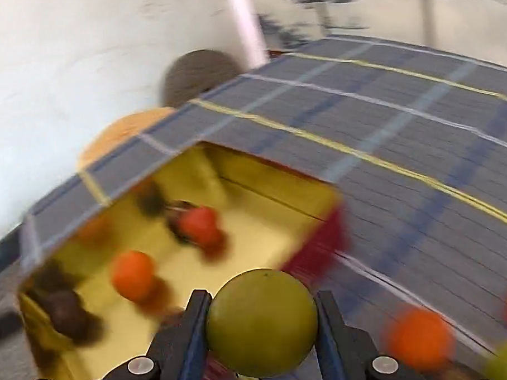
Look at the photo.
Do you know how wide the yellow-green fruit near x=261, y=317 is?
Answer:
3.5 centimeters.
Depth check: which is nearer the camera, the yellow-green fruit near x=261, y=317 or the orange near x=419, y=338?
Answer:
The yellow-green fruit.
